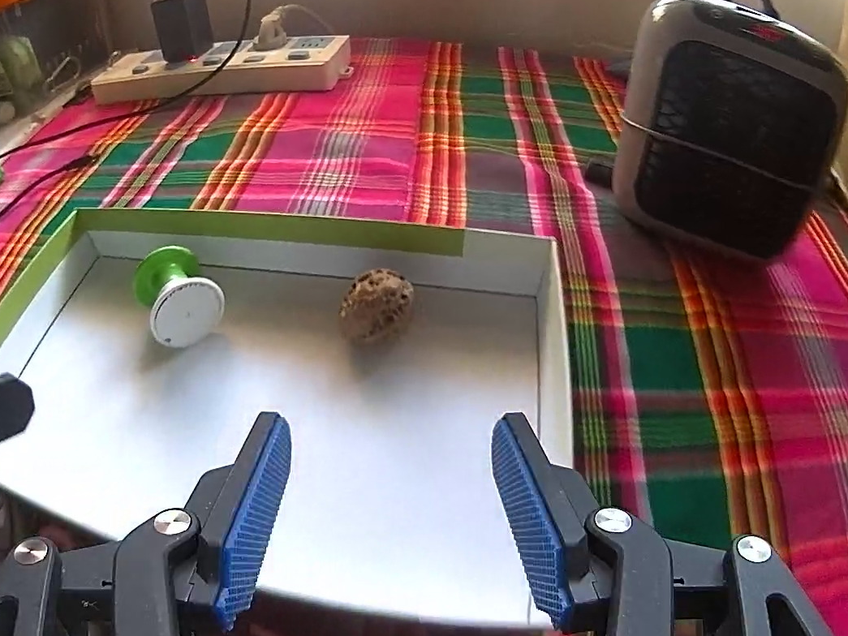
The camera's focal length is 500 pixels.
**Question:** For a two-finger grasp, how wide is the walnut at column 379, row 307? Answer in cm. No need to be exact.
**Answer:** 3 cm

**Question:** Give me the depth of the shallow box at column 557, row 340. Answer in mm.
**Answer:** 169 mm

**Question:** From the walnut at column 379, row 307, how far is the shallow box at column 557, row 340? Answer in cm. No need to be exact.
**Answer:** 7 cm

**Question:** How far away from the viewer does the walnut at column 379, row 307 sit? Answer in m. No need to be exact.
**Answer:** 0.19 m

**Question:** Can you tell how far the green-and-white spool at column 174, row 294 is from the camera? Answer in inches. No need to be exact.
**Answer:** 7 in

